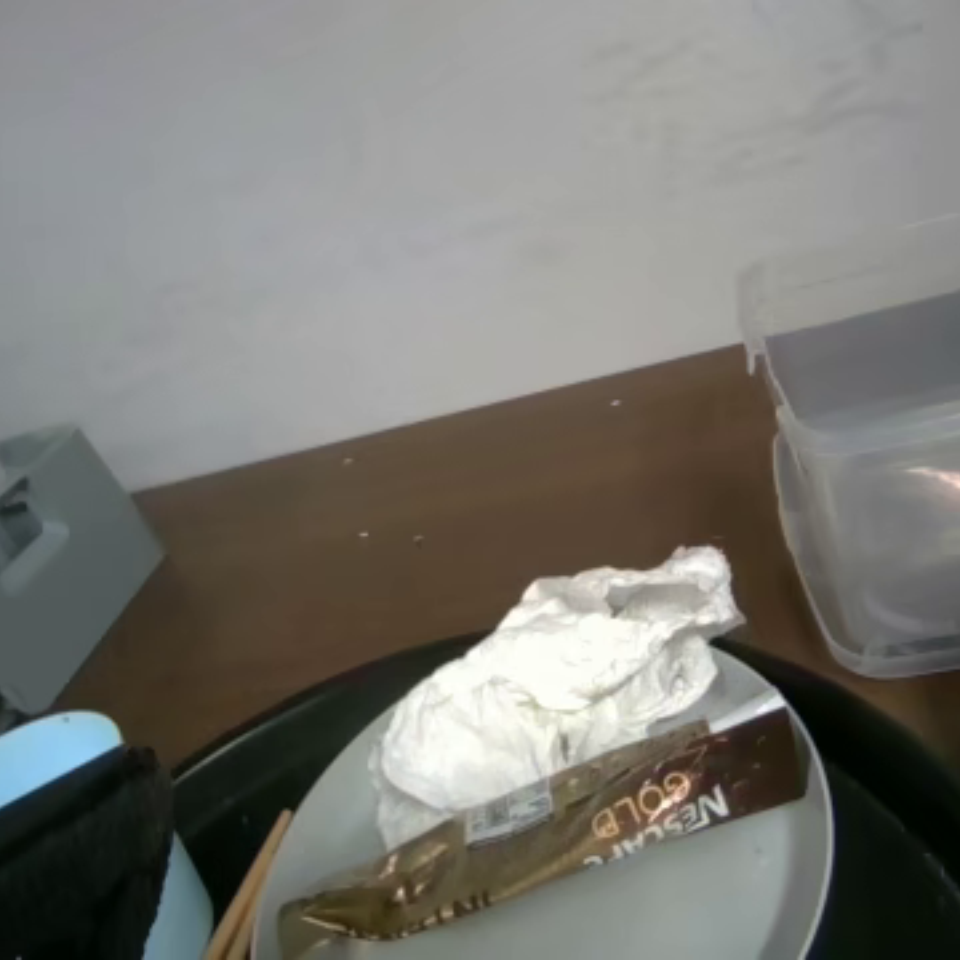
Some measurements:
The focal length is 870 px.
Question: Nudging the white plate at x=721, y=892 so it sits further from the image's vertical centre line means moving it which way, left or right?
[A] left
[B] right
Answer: [B]

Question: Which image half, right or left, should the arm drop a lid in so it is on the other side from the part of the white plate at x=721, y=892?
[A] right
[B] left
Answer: [B]

